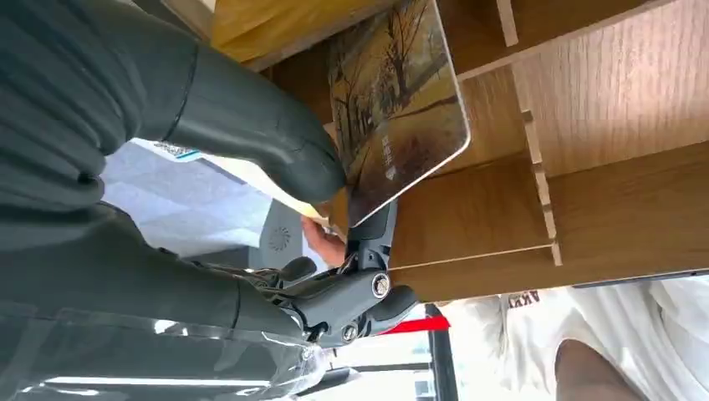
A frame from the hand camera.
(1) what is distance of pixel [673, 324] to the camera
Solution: 51.2 cm
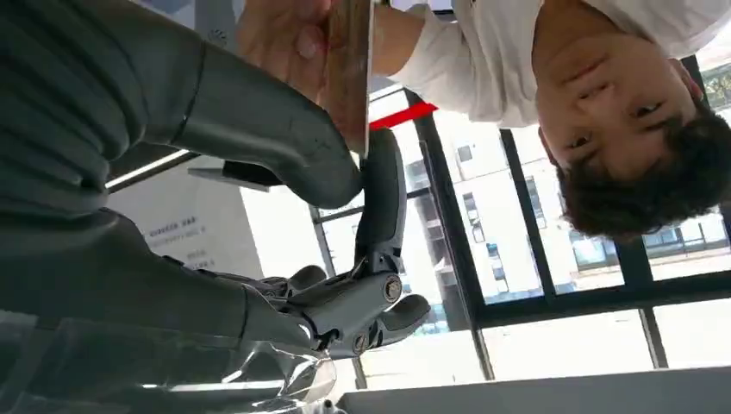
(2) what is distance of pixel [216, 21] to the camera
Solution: 105.9 cm
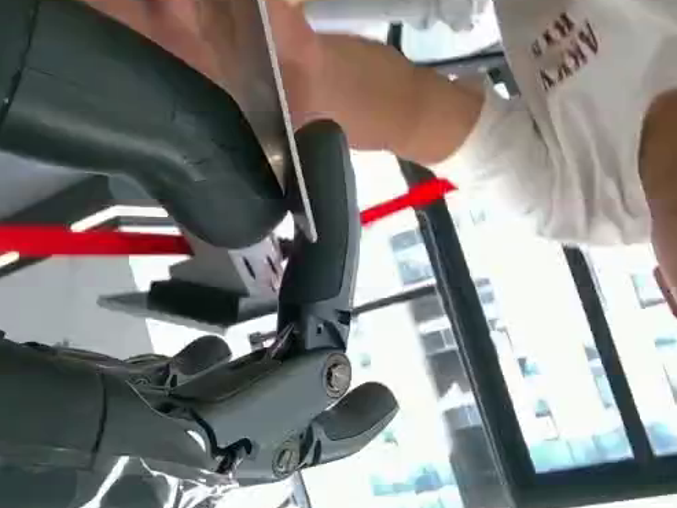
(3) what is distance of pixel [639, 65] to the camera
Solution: 63.7 cm
